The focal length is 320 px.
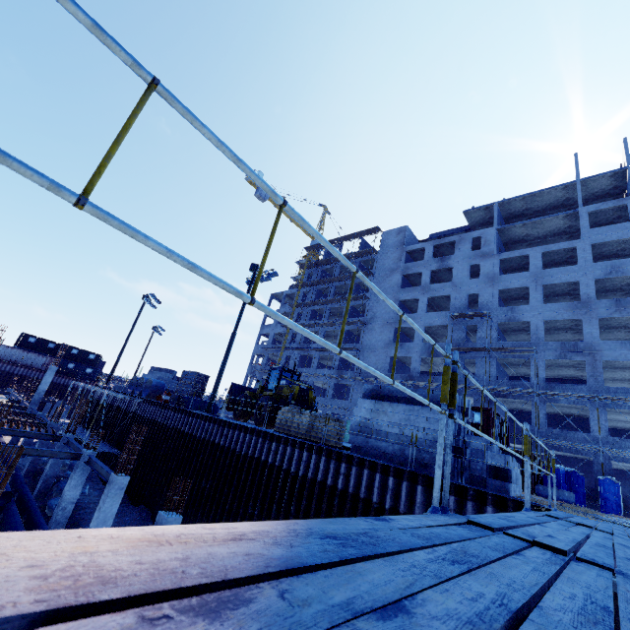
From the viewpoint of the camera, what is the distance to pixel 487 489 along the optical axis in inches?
366

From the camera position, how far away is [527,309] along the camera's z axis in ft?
106

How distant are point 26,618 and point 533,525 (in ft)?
13.6

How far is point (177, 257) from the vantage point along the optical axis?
105 cm

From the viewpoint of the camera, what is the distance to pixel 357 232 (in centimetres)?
5188

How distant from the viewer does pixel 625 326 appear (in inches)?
1161

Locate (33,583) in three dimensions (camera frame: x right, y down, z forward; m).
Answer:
(-0.44, 0.42, 0.49)

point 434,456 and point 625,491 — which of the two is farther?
point 625,491

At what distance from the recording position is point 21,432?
19.0 m

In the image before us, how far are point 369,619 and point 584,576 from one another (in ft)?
5.32

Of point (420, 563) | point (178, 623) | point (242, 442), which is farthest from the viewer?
point (242, 442)

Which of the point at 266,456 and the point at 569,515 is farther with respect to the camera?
the point at 266,456

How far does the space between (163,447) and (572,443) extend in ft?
104

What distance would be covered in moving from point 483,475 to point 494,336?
90.6ft

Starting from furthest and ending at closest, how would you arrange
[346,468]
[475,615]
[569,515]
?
[346,468], [569,515], [475,615]

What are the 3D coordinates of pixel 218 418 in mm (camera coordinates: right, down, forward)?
(-5579, 5976, 18125)

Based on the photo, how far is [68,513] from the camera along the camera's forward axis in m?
16.3

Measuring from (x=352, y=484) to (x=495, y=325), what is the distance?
2893cm

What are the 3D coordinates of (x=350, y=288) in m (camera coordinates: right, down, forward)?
(0.21, -0.15, 1.81)

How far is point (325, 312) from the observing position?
166 ft

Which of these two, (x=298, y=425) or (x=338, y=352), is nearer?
(x=338, y=352)

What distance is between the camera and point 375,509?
34.9ft

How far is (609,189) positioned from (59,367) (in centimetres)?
8114
